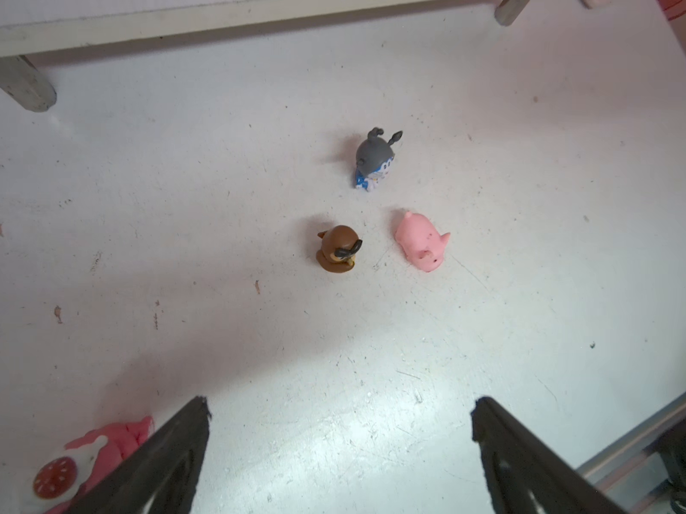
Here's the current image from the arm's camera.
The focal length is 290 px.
How far ahead along the tool axis is the brown figurine near (340,240) from the TCP?
Options: 0.21 m | 0.11 m | 0.06 m | 0.03 m
0.11 m
Break down the path from the hand to the grey-capped figurine near (374,154) into its three gripper-frame parts.
Options: 0.03 m to the left, 0.05 m down, 0.16 m forward | 0.03 m to the right, 0.05 m up, 0.16 m forward | 0.03 m to the left, 0.05 m up, 0.16 m forward | 0.03 m to the right, 0.05 m down, 0.16 m forward
0.03 m to the right, 0.05 m up, 0.16 m forward
What is the Euclidean distance from the gripper fingertips to the pink pig near (420,240)?
Options: 0.33 m | 0.16 m
0.16 m
aim check on the brown figurine near (340,240), tolerance 0.02 m
Options: Yes | No
Yes
